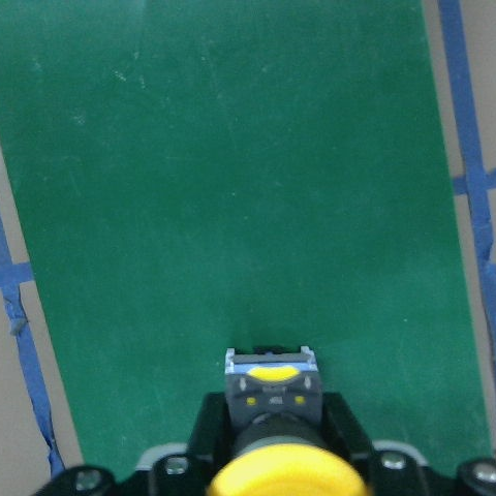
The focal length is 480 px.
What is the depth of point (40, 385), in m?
0.255
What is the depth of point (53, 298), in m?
0.173
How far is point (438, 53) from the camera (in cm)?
22.8
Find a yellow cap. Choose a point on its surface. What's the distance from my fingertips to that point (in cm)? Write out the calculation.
Where the fingertips would meet: at (272, 421), depth ≈ 16.0 cm
Yellow cap: at (277, 469), depth ≈ 10.8 cm
Forward = object depth − fingertip depth = 10.8 − 16.0 = -5.2 cm
Right of the fingertips ≈ -0.3 cm
Down from the fingertips ≈ -0.8 cm
Straight-line distance = √(forward² + right² + down²) = √((-5.2)² + (-0.3)² + (-0.8)²) = 5.3 cm
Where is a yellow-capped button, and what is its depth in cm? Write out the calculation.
Location: (270, 374)
Edge pixels: (249, 375), (299, 372)
Apparent span = √((299 − 249)² + (375 − 372)²) = 50 px
True span ≈ 1.5 cm
Depth = focal length × true span ÷ apparent span = 480 × 1.5 ÷ 50 = 14.4 cm
